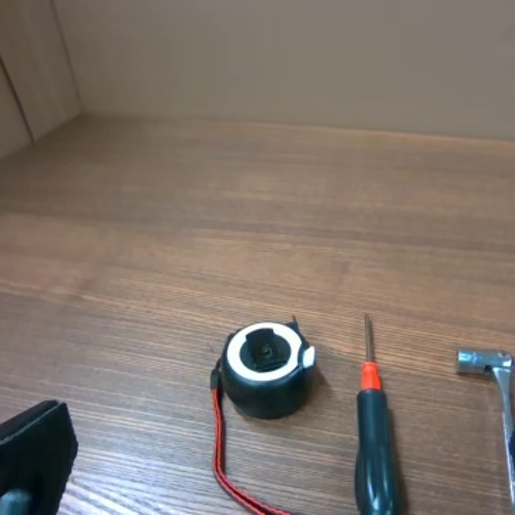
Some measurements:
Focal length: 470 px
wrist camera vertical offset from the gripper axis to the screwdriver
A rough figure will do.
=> 12cm down
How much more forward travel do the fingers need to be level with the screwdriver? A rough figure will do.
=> 8cm
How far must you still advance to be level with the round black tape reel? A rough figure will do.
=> 15cm
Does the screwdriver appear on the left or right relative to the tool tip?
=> right
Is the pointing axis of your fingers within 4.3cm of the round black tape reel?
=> no
